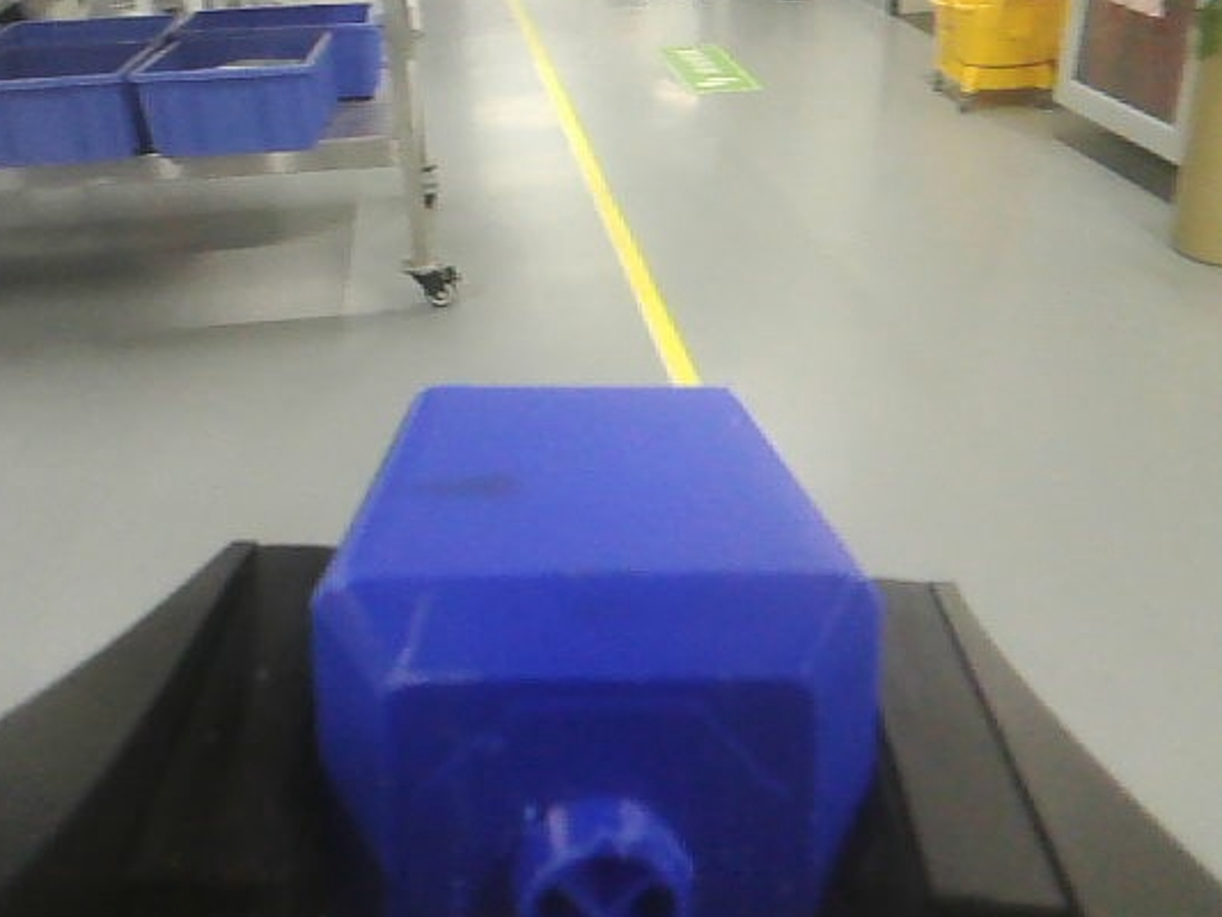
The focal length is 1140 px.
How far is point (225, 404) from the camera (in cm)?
219.4
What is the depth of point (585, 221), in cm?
296.1
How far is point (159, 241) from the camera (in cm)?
294.7
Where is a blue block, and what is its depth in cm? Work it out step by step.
Location: (597, 631)
Opposite edges: (316, 691), (876, 696)
Size in the image = √((876 - 316)² + (696 - 691)²) = 560 px
Physical size ≈ 4.2 cm
Depth = focal length · physical size / size in the image = 1140 · 4.2 / 560 = 8.6 cm
